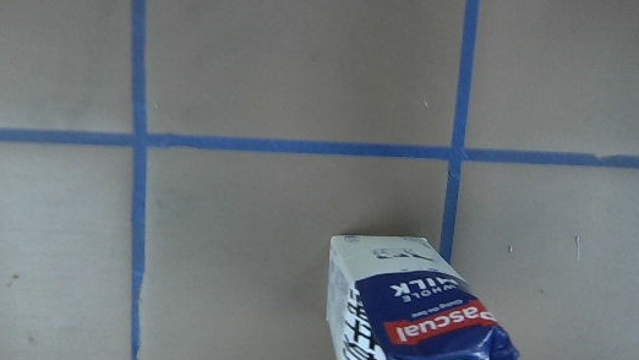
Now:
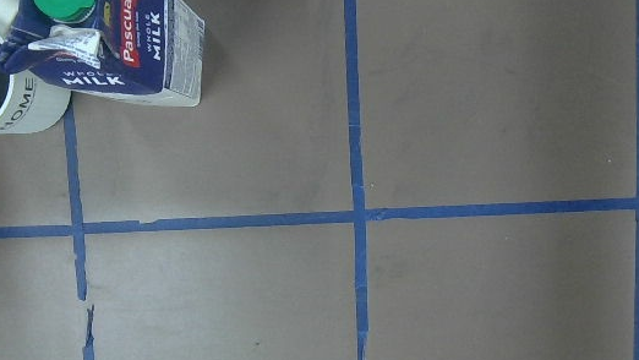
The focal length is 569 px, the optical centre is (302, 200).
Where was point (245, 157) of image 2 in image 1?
[4, 56]
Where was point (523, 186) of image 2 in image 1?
[328, 124]
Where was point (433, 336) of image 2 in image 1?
[219, 282]
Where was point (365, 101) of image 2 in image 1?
[152, 3]
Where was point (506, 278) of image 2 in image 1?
[302, 225]
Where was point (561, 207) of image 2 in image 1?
[368, 151]
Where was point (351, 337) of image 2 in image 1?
[126, 277]
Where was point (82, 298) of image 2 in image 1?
out of view
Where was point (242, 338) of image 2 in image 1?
out of view
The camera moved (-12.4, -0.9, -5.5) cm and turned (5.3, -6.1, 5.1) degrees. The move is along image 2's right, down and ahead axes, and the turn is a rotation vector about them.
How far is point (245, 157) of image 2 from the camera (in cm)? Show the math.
In image 1: (4, 56)
Lens distortion: small
With the camera's turn undone = (4, 56) rotated by (-5.3, 6.1, -5.1) degrees = (73, 139)
Parallax in x = 73 − 245 = -172 px
Pixels from centre = 73 − 302 = -229 px
Depth = (focal length × move right − pixels from centre × move ahead) ÷ parallax = (569 × (-12.4) − (-229) × (-5.5)) ÷ (-172) = (-7055.6 − 1259.5) ÷ (-172) = -8315.1 ÷ (-172) = 48.3 cm
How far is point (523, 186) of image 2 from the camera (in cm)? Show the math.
In image 1: (328, 124)
Lens distortion: small
With the camera's turn undone = (328, 124) rotated by (-5.3, 6.1, -5.1) degrees = (384, 172)
Parallax in x = 384 − 523 = -139 px
Pixels from centre = 384 − 302 = 82 px
Depth = (focal length × move right − pixels from centre × move ahead) ÷ parallax = (569 × (-12.4) − 82 × (-5.5)) ÷ (-139) = (-7055.6 − (-451)) ÷ (-139) = -6604.6 ÷ (-139) = 47.5 cm
